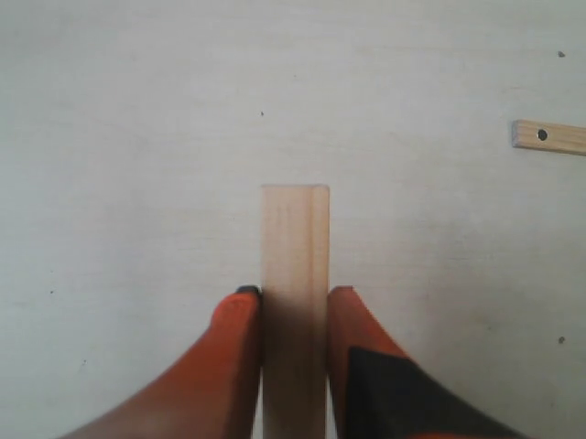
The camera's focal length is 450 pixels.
The real-world distance between the holed pale wooden strip @ x=548, y=137 and the spot at pixel x=277, y=301 is approximately 11 in.
The range from the camera to the pale cream wood-grain bench @ x=137, y=137 is 10 in.
Measured from the camera, the spot at pixel x=281, y=195 is 4 in away.
Of the holed pale wooden strip @ x=548, y=137 and the spot at pixel x=166, y=293, the one in front from the camera's view is the spot at pixel x=166, y=293.
